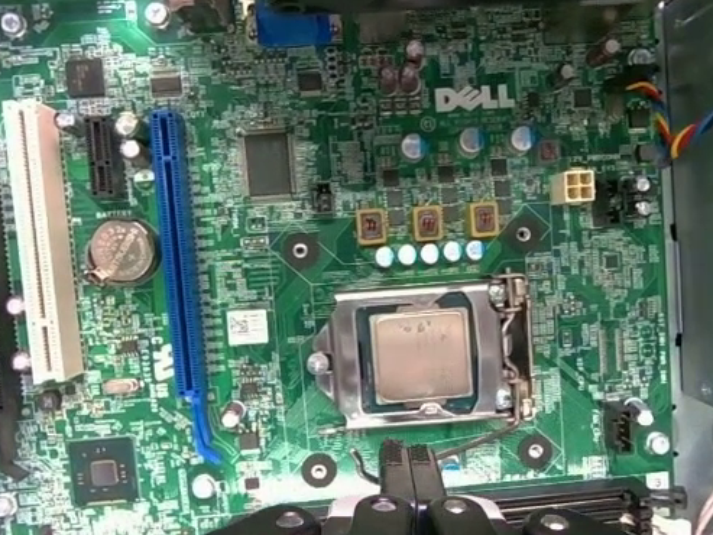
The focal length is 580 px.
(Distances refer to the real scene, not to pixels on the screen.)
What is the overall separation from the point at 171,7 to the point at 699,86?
167 millimetres

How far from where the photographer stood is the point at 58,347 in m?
0.177

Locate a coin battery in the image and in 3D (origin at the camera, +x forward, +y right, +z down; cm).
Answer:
[120, 247], at (18.5, -7.5, -0.6)

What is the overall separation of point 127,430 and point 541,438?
0.462ft

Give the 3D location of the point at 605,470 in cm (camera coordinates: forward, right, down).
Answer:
(19.5, 8.8, 7.1)

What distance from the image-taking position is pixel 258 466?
19.4 centimetres

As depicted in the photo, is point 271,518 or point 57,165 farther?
point 57,165

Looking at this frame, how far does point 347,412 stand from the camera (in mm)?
191

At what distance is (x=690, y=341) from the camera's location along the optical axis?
7.75 inches

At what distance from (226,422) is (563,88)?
15.6 cm

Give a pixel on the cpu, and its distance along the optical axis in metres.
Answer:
(418,354), 0.187 metres

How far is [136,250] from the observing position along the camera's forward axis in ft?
0.608

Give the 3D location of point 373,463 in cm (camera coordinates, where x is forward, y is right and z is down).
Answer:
(19.3, 0.6, 6.7)

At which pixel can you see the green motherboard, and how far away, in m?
(282, 114), 0.191 m

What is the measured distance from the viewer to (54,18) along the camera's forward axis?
7.46 inches

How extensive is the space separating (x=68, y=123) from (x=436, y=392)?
14.2cm

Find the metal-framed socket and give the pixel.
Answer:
[342,363]

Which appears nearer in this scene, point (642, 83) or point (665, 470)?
point (642, 83)

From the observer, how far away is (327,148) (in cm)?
19.1

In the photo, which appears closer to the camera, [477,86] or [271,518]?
[271,518]

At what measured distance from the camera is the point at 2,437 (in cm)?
17.9
